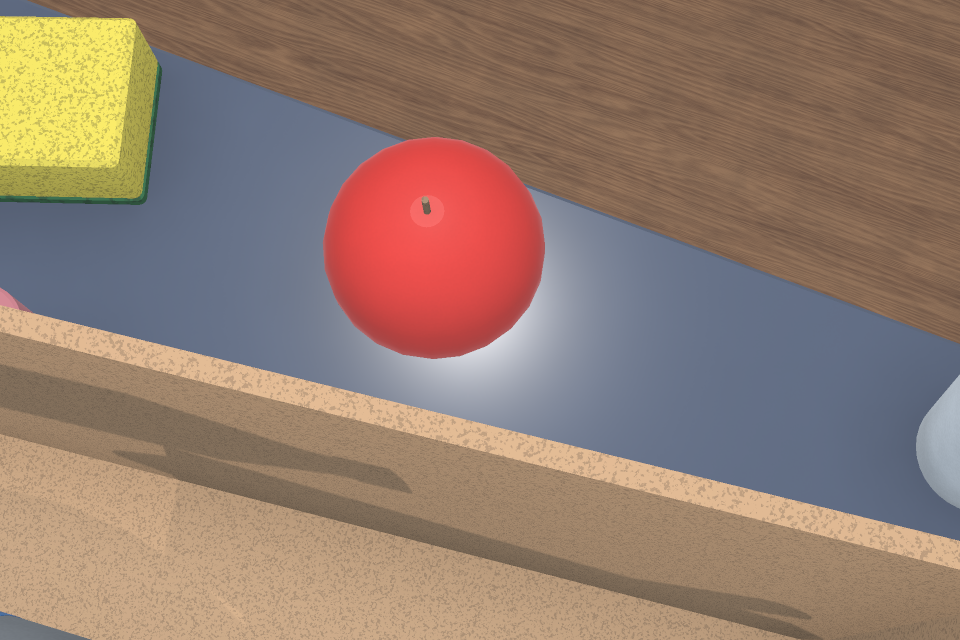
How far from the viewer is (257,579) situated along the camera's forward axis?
1.534ft

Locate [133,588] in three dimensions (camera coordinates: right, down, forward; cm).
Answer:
(-12.8, 9.9, 46.8)

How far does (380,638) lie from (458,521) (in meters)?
0.10

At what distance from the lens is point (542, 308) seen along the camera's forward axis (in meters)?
0.50

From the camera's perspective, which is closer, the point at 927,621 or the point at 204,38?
the point at 927,621

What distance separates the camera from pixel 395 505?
1.256ft

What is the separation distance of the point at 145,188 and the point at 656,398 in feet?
0.72

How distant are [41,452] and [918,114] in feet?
4.21

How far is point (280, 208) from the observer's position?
513mm

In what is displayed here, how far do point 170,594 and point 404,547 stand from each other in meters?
0.09

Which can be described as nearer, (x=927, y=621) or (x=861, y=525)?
(x=861, y=525)

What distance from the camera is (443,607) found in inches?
18.21

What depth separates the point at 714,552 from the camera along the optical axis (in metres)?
0.31

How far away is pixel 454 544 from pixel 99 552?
0.14 metres

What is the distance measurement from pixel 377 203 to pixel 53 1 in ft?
4.34

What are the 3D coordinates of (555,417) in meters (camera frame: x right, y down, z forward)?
(0.029, 0.037, 0.484)

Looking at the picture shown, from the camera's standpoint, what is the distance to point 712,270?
1.638 ft

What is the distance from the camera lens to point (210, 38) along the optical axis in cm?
158.1

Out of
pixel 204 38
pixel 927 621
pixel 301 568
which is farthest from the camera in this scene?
pixel 204 38

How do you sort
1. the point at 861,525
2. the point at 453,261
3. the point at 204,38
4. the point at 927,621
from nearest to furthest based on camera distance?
the point at 861,525
the point at 927,621
the point at 453,261
the point at 204,38

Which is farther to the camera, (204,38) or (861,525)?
(204,38)

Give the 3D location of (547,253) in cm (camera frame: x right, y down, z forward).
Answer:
(2.7, -2.6, 50.4)

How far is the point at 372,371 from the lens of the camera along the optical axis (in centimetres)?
49.2
